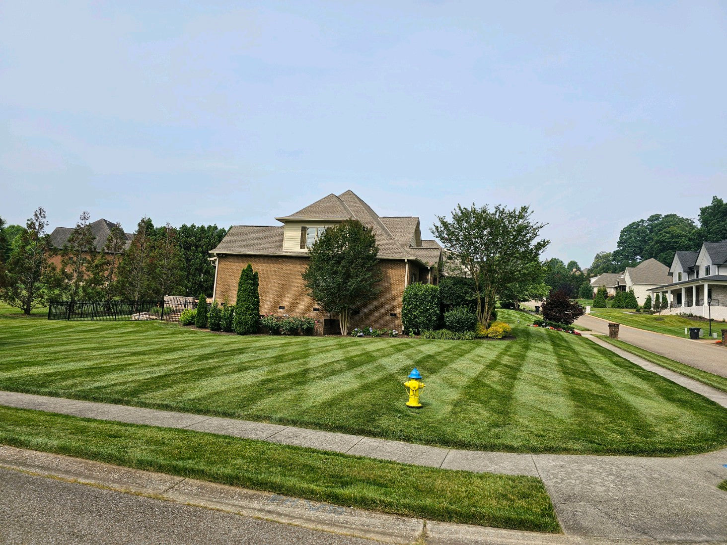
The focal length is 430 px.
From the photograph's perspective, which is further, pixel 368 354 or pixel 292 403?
pixel 368 354

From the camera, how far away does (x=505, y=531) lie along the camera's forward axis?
4.13m

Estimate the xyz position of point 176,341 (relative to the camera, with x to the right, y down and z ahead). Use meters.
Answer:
(-7.59, 2.81, 17.28)

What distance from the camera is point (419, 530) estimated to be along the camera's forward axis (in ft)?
13.5

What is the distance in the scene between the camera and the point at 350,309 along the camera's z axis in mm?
22906

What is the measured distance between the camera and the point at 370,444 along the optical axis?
21.2 ft

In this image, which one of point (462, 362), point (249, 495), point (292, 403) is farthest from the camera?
point (462, 362)

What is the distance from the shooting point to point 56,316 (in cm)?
2652

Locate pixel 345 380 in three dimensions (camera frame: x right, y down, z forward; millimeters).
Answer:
(-437, 2677, 10547)

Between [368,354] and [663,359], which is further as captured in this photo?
[663,359]

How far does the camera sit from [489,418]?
7.85 m

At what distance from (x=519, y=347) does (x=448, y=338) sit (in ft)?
11.4

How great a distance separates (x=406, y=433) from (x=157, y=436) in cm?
380

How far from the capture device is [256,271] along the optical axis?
77.9 ft

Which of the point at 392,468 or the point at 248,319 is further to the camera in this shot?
the point at 248,319

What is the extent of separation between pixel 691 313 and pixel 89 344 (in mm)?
51761

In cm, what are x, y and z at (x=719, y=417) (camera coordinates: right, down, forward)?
(730, 298, 872)

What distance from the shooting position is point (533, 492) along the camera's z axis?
192 inches

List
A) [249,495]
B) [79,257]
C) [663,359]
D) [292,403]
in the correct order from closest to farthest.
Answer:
[249,495] < [292,403] < [663,359] < [79,257]

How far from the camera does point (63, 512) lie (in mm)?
4156

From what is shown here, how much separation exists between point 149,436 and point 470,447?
15.7 ft

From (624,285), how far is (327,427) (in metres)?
85.3

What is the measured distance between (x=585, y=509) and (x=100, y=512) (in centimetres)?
498
